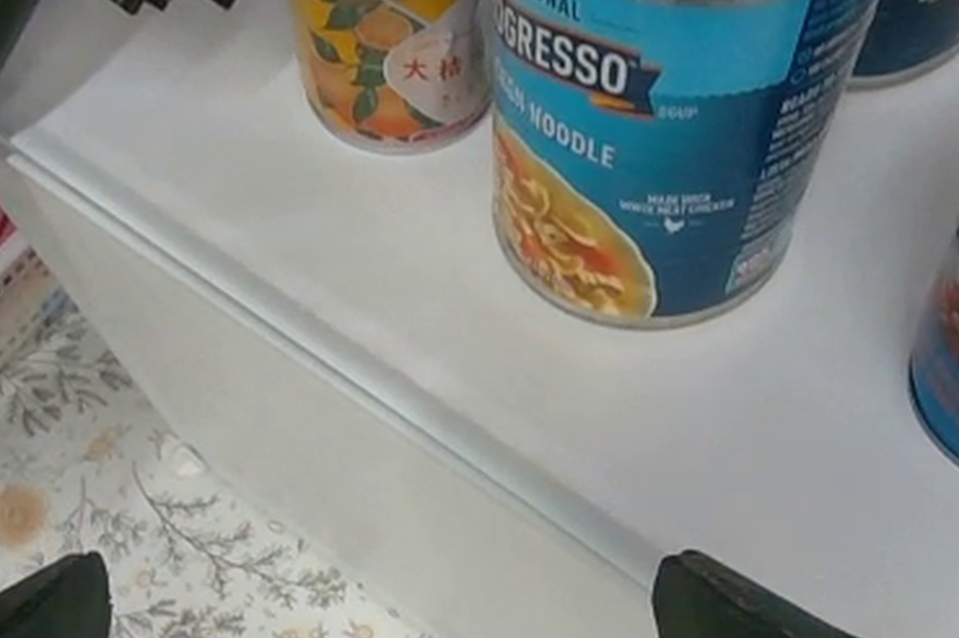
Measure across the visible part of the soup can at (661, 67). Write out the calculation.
Actual span ≈ 7.6 cm
Edge pixels: (496, 67), (848, 67)
Span in pixels = 848 - 496 = 352 px
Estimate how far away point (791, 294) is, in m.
0.278
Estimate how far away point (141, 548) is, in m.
0.600
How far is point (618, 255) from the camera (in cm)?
25.5
